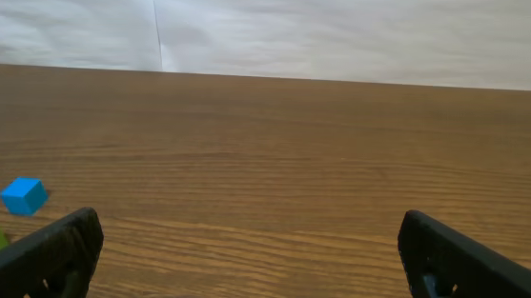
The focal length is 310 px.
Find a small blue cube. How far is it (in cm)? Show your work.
Location: (24, 196)
Opposite edges: (12, 182), (36, 210)
Size in pixels = √((36 - 12)² + (210 - 182)²) = 37 px
Real size ≈ 3.8 cm
Depth = focal length × real size / size in pixels = 310 × 3.8 / 37 = 31.8 cm
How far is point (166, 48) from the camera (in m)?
0.62
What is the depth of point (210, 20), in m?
0.58
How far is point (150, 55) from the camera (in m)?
0.63
